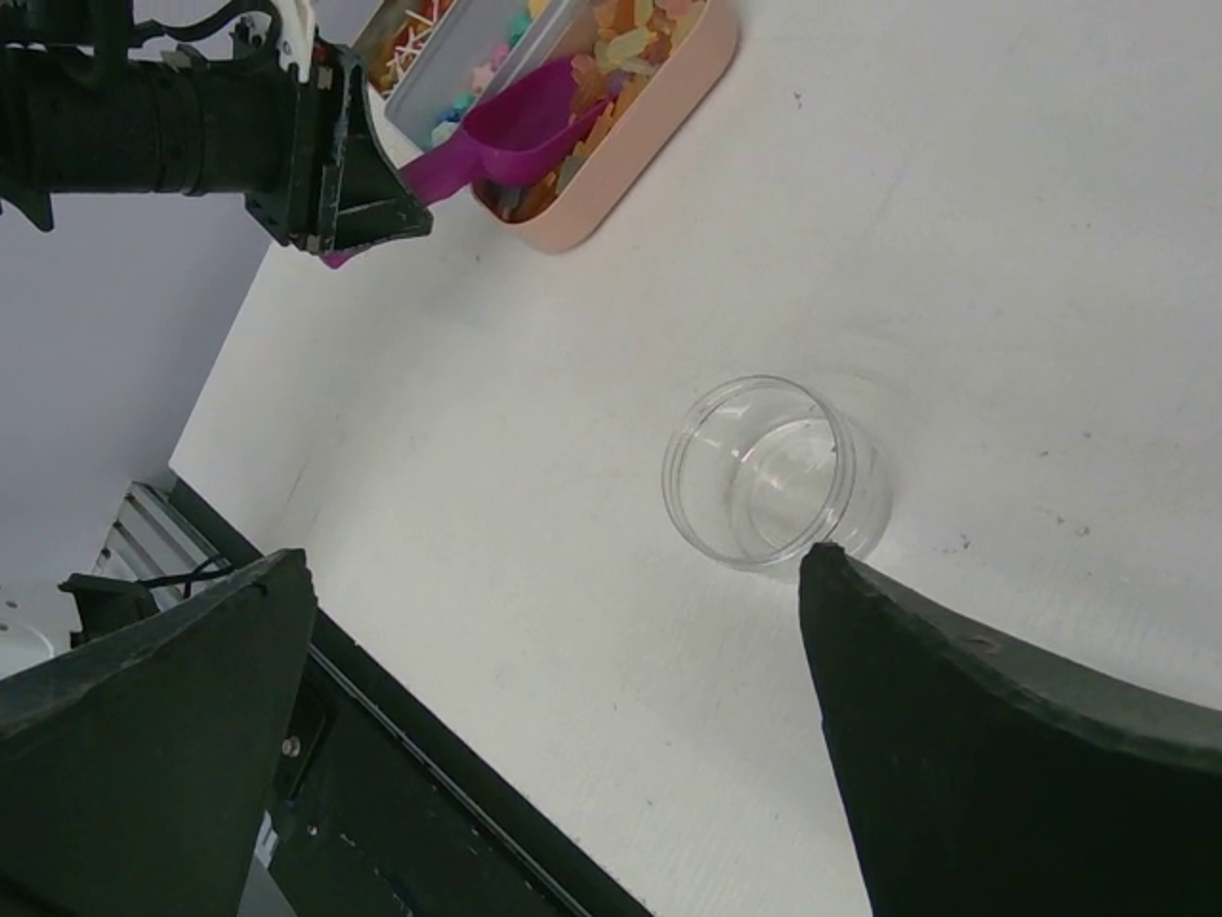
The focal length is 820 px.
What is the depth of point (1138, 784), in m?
0.060
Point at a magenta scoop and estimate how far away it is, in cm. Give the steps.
Location: (516, 134)
Opposite edges: (475, 107), (538, 180)
Apparent size = sqrt((538 - 475)**2 + (180 - 107)**2) = 96 px
Physical size ~ 5.7 cm
Distance from the camera = focal length * physical size / apparent size = 820 * 5.7 / 96 = 48.7 cm
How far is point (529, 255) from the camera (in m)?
0.549
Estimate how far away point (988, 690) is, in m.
0.081
